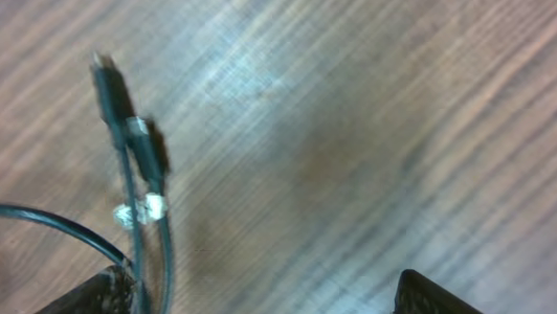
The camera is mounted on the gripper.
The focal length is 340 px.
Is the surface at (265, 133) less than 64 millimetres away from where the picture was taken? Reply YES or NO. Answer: NO
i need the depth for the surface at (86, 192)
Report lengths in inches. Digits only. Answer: 6
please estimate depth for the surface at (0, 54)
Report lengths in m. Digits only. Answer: 0.15
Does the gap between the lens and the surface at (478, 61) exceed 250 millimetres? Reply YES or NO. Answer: NO
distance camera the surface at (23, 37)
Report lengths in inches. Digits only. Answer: 6
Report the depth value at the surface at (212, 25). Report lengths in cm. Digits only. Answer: 15
